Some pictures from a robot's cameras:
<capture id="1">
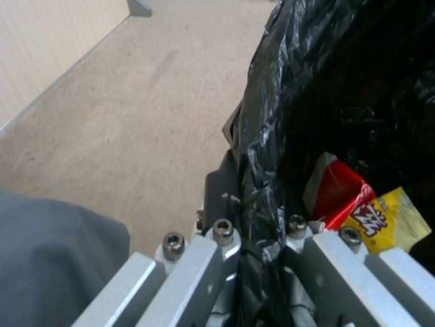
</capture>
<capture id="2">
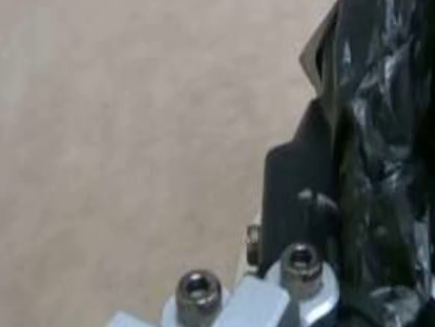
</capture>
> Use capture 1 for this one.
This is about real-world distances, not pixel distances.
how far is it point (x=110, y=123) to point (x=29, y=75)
roughly 416 mm
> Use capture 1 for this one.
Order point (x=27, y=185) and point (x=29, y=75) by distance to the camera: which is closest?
Closer: point (x=27, y=185)
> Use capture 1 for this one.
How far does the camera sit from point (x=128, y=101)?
Around 909 mm.
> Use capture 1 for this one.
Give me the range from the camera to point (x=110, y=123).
Looks like 838 mm.
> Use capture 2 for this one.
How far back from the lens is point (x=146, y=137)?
It's 676 mm away.
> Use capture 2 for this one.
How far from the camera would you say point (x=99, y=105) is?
It's about 728 mm away.
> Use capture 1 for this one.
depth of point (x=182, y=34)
Roughly 1198 mm.
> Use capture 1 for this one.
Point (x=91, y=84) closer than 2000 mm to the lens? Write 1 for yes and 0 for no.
1
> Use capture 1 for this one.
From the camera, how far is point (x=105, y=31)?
It's roughly 1249 mm from the lens.
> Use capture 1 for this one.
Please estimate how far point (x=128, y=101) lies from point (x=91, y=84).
Around 230 mm, point to point.
